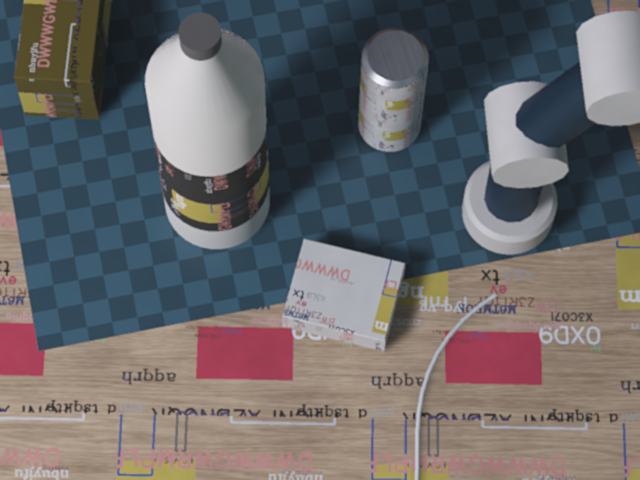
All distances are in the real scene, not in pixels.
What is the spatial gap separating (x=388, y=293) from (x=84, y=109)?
0.999 feet

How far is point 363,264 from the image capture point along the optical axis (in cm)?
170.9

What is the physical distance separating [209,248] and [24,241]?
0.154 metres

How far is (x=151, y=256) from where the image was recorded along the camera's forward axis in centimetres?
174.0

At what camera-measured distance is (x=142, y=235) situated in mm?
1747

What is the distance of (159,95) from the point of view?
4.997ft

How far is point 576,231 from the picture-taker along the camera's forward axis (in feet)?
5.743

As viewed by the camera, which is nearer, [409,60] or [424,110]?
[409,60]

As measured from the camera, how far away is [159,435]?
5.528 ft

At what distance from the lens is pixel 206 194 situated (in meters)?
1.632

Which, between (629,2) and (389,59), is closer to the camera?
(389,59)

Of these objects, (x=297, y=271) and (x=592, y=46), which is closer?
(x=592, y=46)

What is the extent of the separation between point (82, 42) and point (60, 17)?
0.030 meters

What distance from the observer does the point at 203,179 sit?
5.263 ft

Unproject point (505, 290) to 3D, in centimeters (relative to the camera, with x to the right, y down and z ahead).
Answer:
(15.4, 4.2, 173.2)

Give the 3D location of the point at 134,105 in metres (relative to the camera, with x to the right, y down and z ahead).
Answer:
(-0.159, -0.115, 1.790)

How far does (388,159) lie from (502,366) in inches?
8.06

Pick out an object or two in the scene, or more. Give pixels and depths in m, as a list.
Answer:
- can (392, 89): 1.657 m
- bottle (210, 133): 1.526 m
